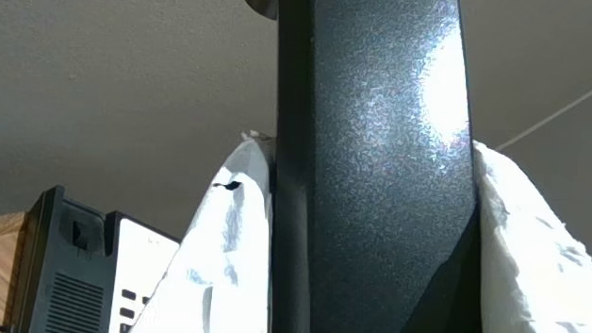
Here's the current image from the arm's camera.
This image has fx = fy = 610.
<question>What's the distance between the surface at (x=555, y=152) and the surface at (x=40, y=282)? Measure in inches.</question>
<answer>33.1in.</answer>
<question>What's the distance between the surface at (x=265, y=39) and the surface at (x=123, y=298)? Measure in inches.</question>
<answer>11.0in.</answer>
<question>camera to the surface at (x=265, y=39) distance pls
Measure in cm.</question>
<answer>60.4cm.</answer>
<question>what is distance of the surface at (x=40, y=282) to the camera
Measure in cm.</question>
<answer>49.7cm.</answer>
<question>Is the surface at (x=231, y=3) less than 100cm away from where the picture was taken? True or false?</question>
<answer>True.</answer>
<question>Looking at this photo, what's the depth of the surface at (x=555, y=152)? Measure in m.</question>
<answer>1.020m.</answer>
